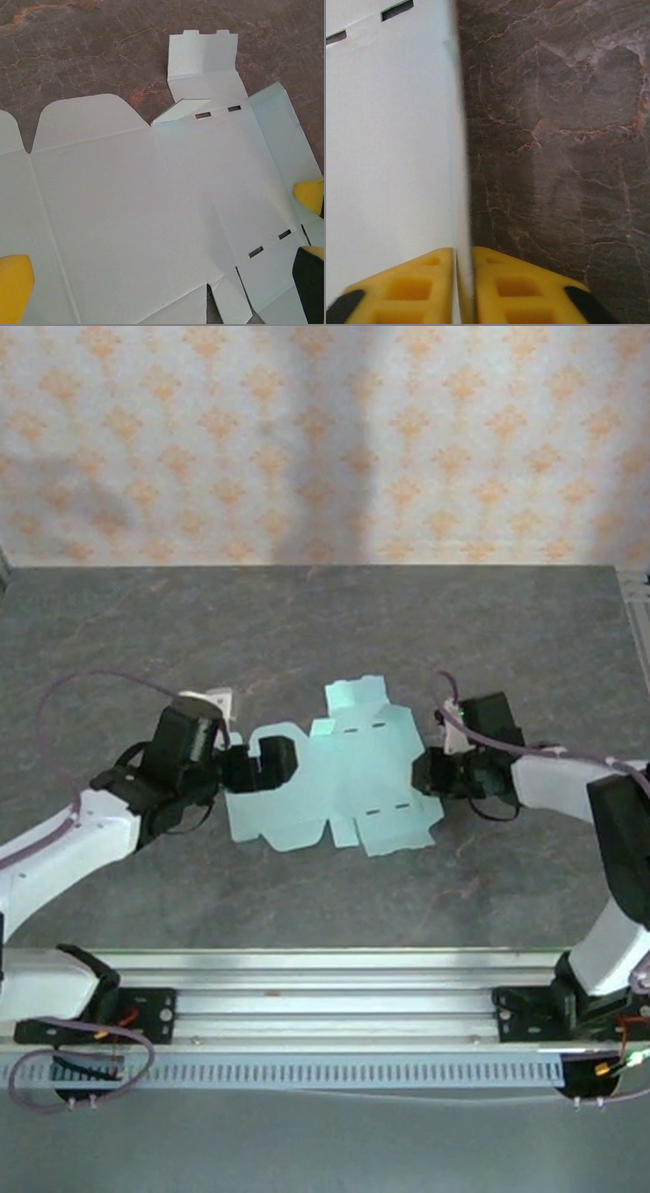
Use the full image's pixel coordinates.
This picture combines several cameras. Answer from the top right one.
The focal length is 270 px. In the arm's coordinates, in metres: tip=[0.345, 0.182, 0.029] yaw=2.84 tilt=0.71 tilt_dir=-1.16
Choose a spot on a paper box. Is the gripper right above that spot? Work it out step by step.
Paper box: pixel (378, 168)
Where the gripper would land: (475, 251)
Error right in the image ≈ -0.049 m
Error up in the image ≈ 0.033 m
Image right, in the arm's axes = (cos(yaw), sin(yaw)) = (cos(2.84), sin(2.84)) = (-0.955, 0.297)
Image up, in the arm's axes = (-sin(yaw), cos(yaw)) = (-0.297, -0.955)
Move = error right × image right + error up × image up = -0.049 × (-0.955, 0.297) + 0.033 × (-0.297, -0.955) = (0.037, -0.046) m
Goal = tip + move = (0.345, 0.182) + (0.037, -0.046) = (0.382, 0.136) m
Distance to move = √(0.037² + (-0.046)²) = 0.059 m
Lined up (within 0.02 m)? 0.059 ≥ 0.02, so no
